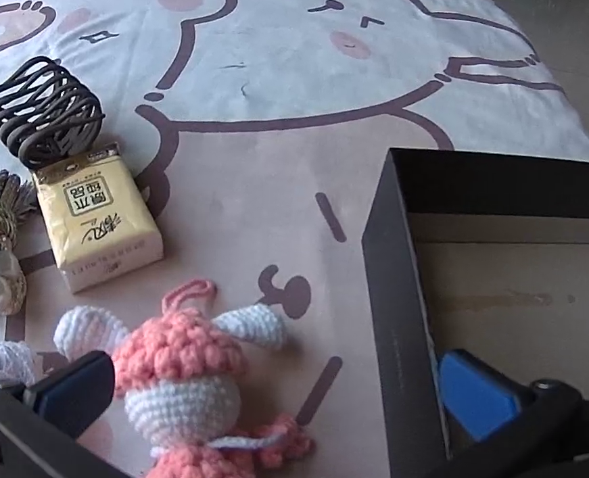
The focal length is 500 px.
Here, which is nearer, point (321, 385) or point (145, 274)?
point (321, 385)

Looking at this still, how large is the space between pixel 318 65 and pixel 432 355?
0.941 ft

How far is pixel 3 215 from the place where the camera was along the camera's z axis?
0.239 m

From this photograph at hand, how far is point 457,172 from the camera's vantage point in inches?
9.29

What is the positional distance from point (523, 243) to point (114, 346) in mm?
234

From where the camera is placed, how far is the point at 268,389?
0.730ft

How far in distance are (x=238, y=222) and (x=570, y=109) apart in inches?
12.59

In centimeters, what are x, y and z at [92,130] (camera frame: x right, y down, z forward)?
(-11.9, -6.4, 27.7)

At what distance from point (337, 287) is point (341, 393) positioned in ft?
0.189

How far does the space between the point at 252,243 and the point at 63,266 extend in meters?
0.101

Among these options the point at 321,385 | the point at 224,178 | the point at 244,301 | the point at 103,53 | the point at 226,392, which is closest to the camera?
the point at 226,392

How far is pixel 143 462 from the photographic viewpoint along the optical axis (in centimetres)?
19.6

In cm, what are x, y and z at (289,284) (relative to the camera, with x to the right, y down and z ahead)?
(-0.2, 2.3, 25.8)

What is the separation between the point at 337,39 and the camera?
1.370 ft

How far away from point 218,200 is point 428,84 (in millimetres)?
206

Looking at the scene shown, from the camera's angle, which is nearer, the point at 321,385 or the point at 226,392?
the point at 226,392

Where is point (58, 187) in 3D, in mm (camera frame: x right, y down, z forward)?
(-128, -28, 251)

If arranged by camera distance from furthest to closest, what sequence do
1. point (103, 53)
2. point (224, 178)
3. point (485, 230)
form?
1. point (103, 53)
2. point (224, 178)
3. point (485, 230)

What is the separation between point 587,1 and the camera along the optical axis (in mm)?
1054

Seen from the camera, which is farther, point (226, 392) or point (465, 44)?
point (465, 44)

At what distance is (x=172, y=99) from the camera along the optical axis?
346 millimetres

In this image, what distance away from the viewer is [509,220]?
26.7 cm

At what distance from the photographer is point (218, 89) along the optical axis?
0.356 metres
